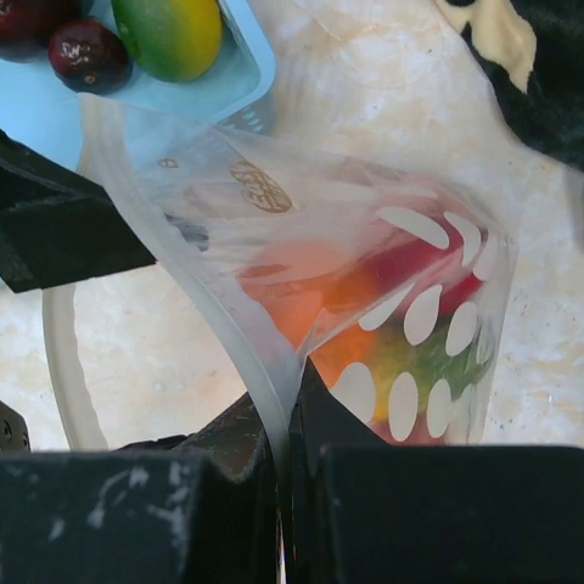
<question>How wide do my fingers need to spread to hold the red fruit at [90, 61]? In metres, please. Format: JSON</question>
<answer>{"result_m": 0.049}</answer>
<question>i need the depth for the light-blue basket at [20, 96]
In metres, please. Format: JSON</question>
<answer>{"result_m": 0.361}</answer>
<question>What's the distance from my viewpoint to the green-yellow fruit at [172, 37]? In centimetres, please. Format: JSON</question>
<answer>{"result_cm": 29.1}</answer>
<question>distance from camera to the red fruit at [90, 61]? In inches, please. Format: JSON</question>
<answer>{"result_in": 12.3}</answer>
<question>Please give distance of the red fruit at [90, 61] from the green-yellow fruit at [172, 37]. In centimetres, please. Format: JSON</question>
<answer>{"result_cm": 6.5}</answer>
